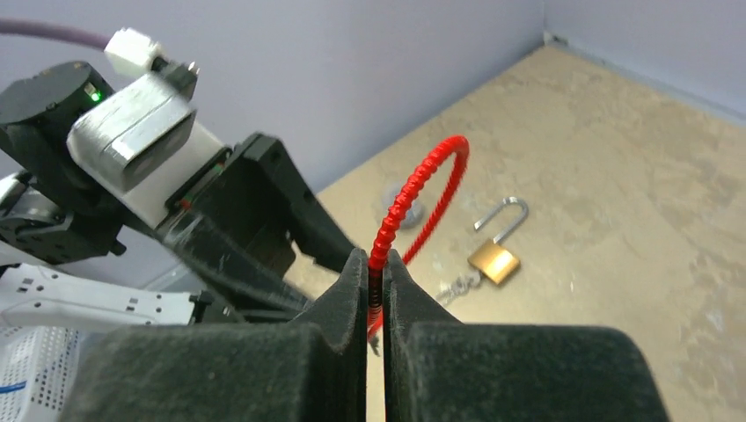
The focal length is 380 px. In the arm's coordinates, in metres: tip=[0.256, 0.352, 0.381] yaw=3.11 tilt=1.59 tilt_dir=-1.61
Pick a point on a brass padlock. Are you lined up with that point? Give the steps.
Brass padlock: pixel (493, 259)
Where the gripper would land if lowered vertically: below the picture
Offset right in the picture: about 0.032 m
Offset up in the picture: about 0.204 m
Picture right, in the arm's axes = (cos(yaw), sin(yaw)) = (cos(3.11), sin(3.11)) = (-1.000, 0.032)
Picture up, in the arm's axes = (-sin(yaw), cos(yaw)) = (-0.032, -1.000)
Move = offset right * picture right + offset up * picture up = 0.032 * (-1.000, 0.032) + 0.204 * (-0.032, -1.000) = (-0.039, -0.203) m
Target = tip + move = (0.256, 0.352) + (-0.039, -0.203) = (0.217, 0.149) m
Distance to move = sqrt((-0.039)^2 + (-0.203)^2) = 0.207 m
Lined up (within 0.02 m)? 0.207 >= 0.02, so no
